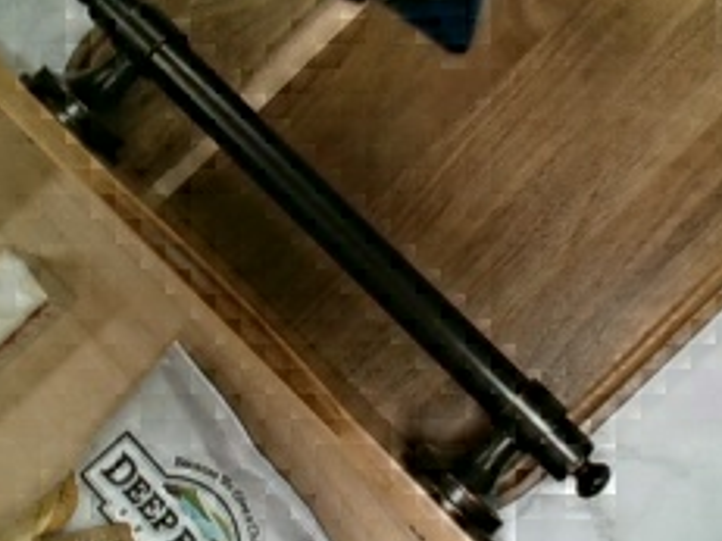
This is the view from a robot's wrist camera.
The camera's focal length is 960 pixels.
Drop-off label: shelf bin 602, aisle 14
1. how far away is the chip bag seen at 154,536 from the spot at pixel 223,182
Give it in m. Use a full sentence.
The actual distance between the spot at pixel 223,182 and the chip bag seen at 154,536 is close to 0.166m.
2. Distance between the spot at pixel 651,17 and the spot at pixel 401,117 please
Give it in m. Use a full sentence.
The distance from the spot at pixel 651,17 to the spot at pixel 401,117 is 0.129m.
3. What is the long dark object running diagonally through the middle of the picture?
It is a dark metal bar handle.
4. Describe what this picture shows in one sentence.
A dark metal handle is attached to a brown wooden piece, with a white printed bag in the lower left and a pale marbled surface at the right.
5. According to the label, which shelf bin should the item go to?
Shelf bin 602
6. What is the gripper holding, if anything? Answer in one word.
Nothing
